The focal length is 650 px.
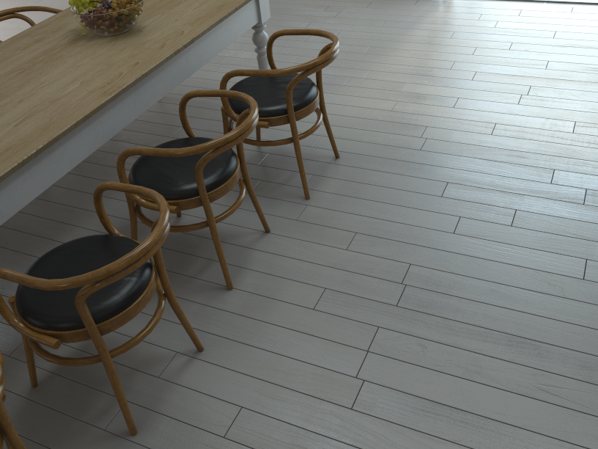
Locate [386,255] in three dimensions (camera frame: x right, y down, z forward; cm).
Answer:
(39, 14, 289)

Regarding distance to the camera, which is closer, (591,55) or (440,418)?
(440,418)

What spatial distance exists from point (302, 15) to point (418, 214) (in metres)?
2.93

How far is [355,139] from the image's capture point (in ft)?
12.2

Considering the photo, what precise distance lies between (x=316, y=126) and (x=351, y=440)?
1.59 metres

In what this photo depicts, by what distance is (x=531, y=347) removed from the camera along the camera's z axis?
2.42m

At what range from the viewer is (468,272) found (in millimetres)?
2760

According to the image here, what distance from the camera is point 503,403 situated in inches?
88.3

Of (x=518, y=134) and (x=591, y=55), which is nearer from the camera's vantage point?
(x=518, y=134)

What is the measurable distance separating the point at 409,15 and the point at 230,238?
300 cm

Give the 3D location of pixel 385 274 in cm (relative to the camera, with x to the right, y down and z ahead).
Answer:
(37, 21, 280)

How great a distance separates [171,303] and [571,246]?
5.62 feet

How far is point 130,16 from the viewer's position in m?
3.02

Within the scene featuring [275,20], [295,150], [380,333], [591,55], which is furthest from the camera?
[275,20]

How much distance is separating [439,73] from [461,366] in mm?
2457

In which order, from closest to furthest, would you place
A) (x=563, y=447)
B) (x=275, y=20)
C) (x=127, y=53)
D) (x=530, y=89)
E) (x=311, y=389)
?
(x=563, y=447)
(x=311, y=389)
(x=127, y=53)
(x=530, y=89)
(x=275, y=20)

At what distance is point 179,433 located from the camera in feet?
7.39

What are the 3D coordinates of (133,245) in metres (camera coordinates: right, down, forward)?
(-0.59, 0.07, 2.31)

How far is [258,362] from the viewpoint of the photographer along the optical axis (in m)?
2.47

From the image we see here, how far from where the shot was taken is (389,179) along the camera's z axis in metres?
3.36

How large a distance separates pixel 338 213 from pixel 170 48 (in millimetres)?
1118

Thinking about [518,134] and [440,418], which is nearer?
[440,418]

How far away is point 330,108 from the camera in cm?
404
